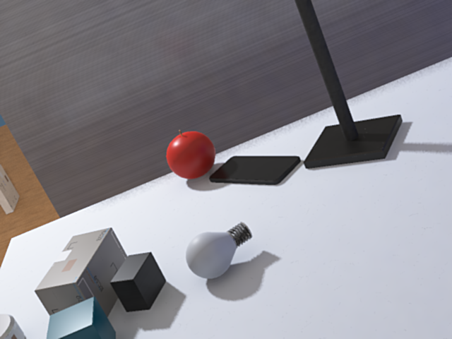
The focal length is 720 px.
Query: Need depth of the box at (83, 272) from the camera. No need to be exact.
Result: 91 cm
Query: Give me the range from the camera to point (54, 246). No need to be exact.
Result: 119 cm
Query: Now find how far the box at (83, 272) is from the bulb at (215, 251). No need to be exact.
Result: 17 cm
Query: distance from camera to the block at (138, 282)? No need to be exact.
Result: 90 cm
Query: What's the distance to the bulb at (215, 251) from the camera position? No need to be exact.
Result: 88 cm
